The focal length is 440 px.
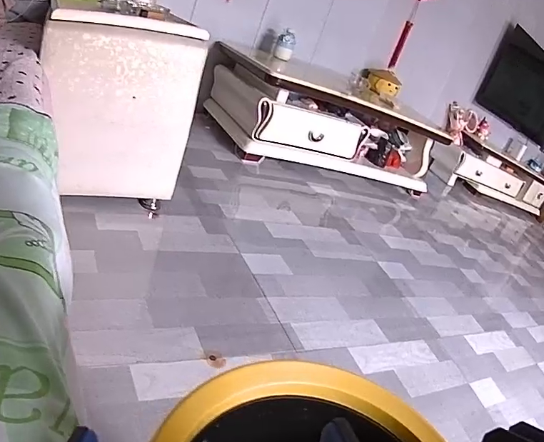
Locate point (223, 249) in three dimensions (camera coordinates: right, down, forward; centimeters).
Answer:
(-15.0, 8.8, 135.0)

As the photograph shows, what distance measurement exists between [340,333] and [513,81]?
334.0 cm

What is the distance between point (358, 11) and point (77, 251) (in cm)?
230.5

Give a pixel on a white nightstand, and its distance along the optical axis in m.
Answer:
[123,114], 1.174 m

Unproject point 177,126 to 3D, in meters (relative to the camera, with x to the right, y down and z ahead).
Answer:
(-0.269, -0.286, 1.267)

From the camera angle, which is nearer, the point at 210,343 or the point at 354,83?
the point at 210,343

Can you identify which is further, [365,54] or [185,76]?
[365,54]

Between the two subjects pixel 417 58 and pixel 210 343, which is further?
pixel 417 58

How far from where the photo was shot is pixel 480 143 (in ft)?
11.102

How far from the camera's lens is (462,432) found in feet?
3.440

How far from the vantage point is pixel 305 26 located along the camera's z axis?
2.475m

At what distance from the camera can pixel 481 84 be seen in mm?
3285

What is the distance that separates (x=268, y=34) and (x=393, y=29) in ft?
2.976

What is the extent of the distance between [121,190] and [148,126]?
22.5 centimetres

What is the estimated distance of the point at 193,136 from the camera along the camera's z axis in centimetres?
212.4

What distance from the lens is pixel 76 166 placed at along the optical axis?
1.195 metres

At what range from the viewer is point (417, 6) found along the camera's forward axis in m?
2.667

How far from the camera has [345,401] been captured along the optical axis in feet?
1.087
